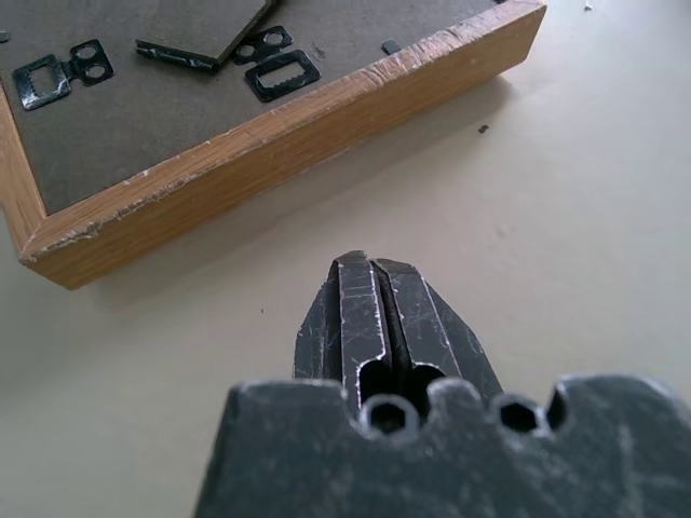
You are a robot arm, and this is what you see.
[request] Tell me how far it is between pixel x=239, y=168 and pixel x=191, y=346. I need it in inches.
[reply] 2.1
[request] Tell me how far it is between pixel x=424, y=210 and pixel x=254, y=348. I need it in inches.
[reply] 2.6
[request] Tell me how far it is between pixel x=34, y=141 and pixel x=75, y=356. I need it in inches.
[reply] 2.7
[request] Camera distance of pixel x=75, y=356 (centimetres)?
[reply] 12.1
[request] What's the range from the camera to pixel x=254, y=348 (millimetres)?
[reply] 120
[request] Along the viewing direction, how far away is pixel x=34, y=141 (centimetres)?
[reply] 13.0
